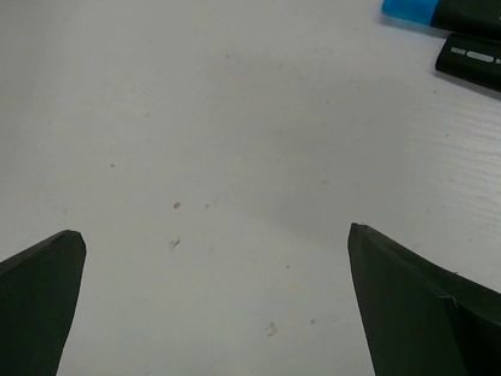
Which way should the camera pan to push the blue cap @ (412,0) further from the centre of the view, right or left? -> Left.
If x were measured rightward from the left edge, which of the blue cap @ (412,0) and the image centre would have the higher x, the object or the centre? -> The object.
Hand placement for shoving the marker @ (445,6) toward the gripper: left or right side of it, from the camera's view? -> Right.
